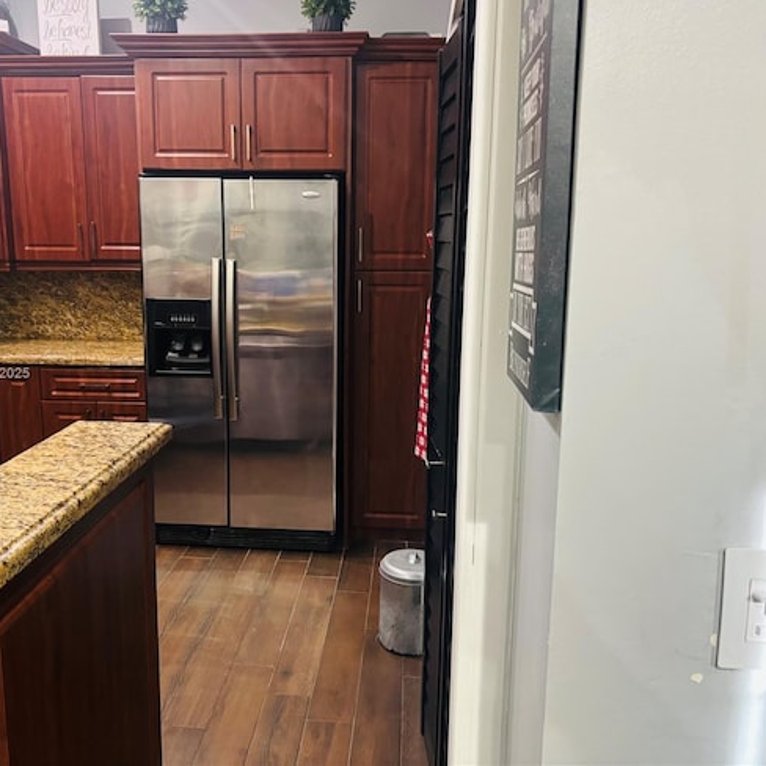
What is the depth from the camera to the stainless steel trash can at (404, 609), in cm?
280.7
